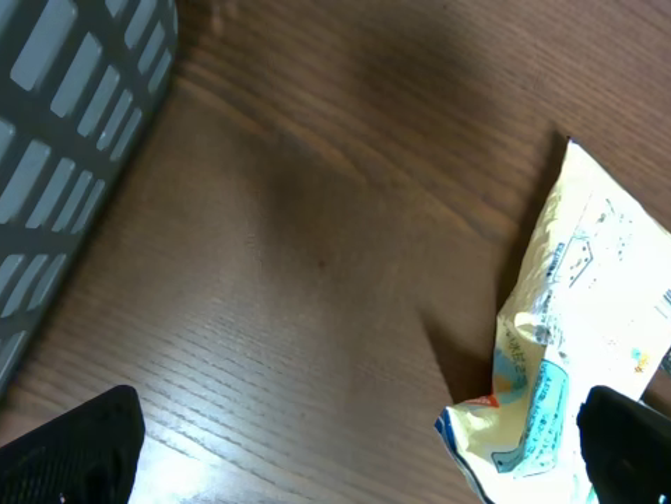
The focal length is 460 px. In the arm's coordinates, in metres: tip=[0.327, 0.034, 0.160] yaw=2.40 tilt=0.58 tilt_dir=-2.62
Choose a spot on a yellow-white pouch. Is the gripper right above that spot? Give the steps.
Yellow-white pouch: at (612, 280)
Where the gripper would land: (297, 337)
Gap right in the picture ≈ 0.168 m
Gap up in the picture ≈ 0.032 m
Picture right, in the arm's axes = (cos(yaw), sin(yaw)) = (cos(2.40), sin(2.40)) = (-0.737, 0.675)
Picture up, in the arm's axes = (-sin(yaw), cos(yaw)) = (-0.675, -0.737)
Move = gap right × picture right + gap up × picture up = 0.168 × (-0.737, 0.675) + 0.032 × (-0.675, -0.737) = (-0.145, 0.090) m
Target = tip + move = (0.327, 0.034) + (-0.145, 0.090) = (0.182, 0.124) m
Length of the move = √((-0.145)² + 0.090²) = 0.171 m
Lined up (within 0.02 m)? 0.171 ≥ 0.02, so no
